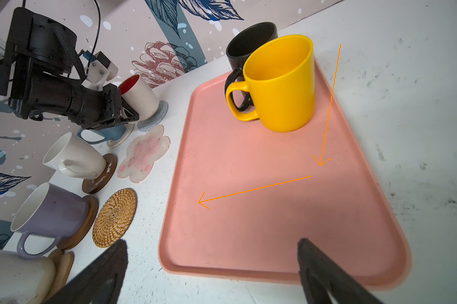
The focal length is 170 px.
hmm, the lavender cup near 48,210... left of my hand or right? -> left
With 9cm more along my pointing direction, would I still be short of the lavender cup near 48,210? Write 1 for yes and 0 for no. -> 1
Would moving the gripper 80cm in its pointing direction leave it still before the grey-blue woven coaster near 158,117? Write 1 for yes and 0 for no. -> 0
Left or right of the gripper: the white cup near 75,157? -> left
